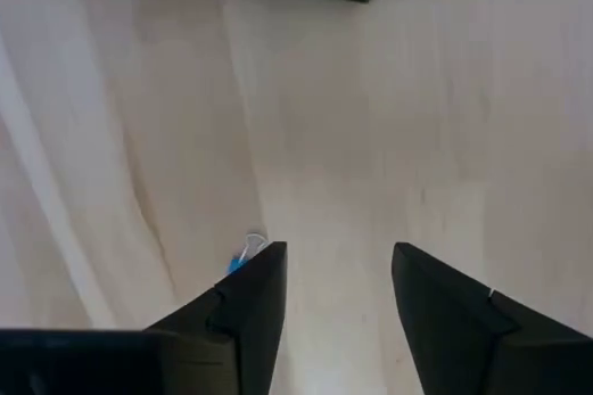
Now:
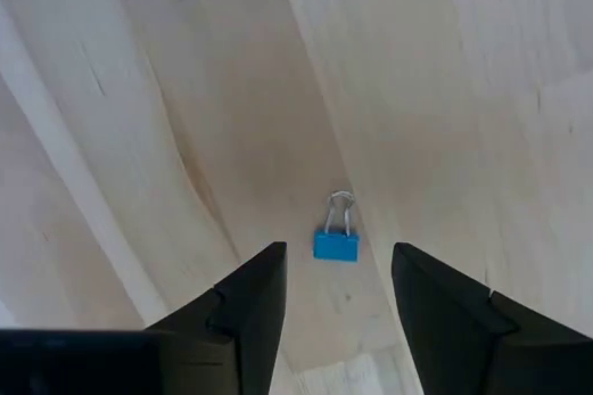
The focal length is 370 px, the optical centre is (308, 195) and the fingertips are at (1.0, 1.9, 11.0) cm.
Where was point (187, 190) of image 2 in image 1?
[133, 209]
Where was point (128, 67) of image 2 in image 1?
[98, 103]
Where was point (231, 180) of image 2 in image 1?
[172, 209]
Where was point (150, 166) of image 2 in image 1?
[106, 184]
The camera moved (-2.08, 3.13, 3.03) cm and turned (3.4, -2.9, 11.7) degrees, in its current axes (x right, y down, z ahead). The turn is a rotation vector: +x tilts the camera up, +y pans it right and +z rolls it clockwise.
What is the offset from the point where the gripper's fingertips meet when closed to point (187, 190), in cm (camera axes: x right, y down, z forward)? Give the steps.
In image 1: (133, 209)
Lens distortion: small
With the camera's turn undone = (133, 209) rotated by (-3.4, 2.9, -11.7) degrees = (163, 263)
Shift in y = 263 - 190 = 73 px
Pixels from centre = 263 - 195 = 68 px
Depth = (focal length * move down - pixels from centre * move ahead) / shift = (370 * 3.13 - 68 * 3.03) / 73 = (1158.1 - 206.04) / 73 = 952.06 / 73 = 13.0 cm
Right of the camera = (x - centre x) * depth / focal length = (187 - 308) * 13.0 / 370 = -4.3 cm
Down from the camera = (y - centre y) * depth / focal length = (190 - 195) * 13.0 / 370 = -0.2 cm
Offset = (right, down, depth) - fingertips = (-4.3, -0.2, 13.0) - (1.0, 1.9, 11.0) = (-5.3, -2.1, 2.0) cm
Between the fingers? no
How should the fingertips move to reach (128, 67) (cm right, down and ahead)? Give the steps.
In image 1: (98, 103)
Lens distortion: small
With the camera's turn undone = (98, 103) rotated by (-3.4, 2.9, -11.7) degrees = (112, 169)
Shift in y = 169 - 67 = 102 px
Pixels from centre = 169 - 195 = -26 px
Depth = (focal length * move down - pixels from centre * move ahead) / shift = (370 * 3.13 - (-26) * 3.03) / 102 = (1158.1 - (-78.78)) / 102 = 1236.88 / 102 = 12.1 cm
Right of the camera = (x - centre x) * depth / focal length = (128 - 308) * 12.1 / 370 = -5.9 cm
Down from the camera = (y - centre y) * depth / focal length = (67 - 195) * 12.1 / 370 = -4.2 cm
Offset = (right, down, depth) - fingertips = (-5.9, -4.2, 12.1) - (1.0, 1.9, 11.0) = (-6.9, -6.1, 1.1) cm
Between the fingers? no
